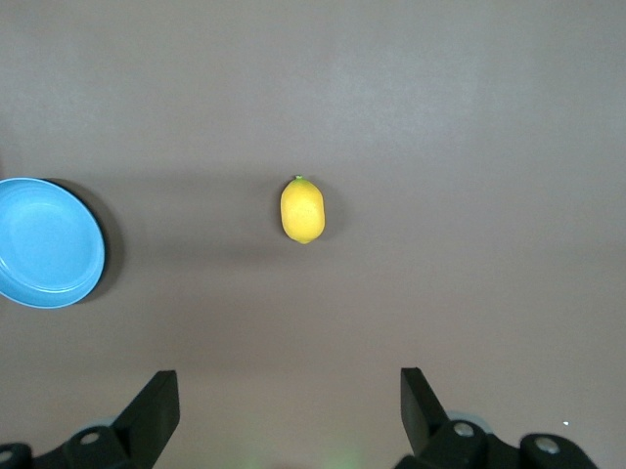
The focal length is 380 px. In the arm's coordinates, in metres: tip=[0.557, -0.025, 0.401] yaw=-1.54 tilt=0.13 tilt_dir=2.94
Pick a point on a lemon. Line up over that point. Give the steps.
Lemon: at (303, 217)
Where the gripper would land: (311, 218)
Offset right in the image ~ -0.011 m
Offset up in the image ~ 0.001 m
Image right, in the arm's axes = (cos(yaw), sin(yaw)) = (cos(-1.54), sin(-1.54)) = (0.031, -1.000)
Image up, in the arm's axes = (-sin(yaw), cos(yaw)) = (1.000, 0.031)
Move = offset right * image right + offset up * image up = -0.011 * (0.031, -1.000) + 0.001 * (1.000, 0.031) = (0.001, 0.011) m
New position = tip + move = (0.557, -0.025) + (0.001, 0.011) = (0.558, -0.014) m
Distance to move = sqrt(0.001**2 + 0.011**2) = 0.011 m
Already lined up (within 0.02 m)? 0.011 < 0.02, so yes
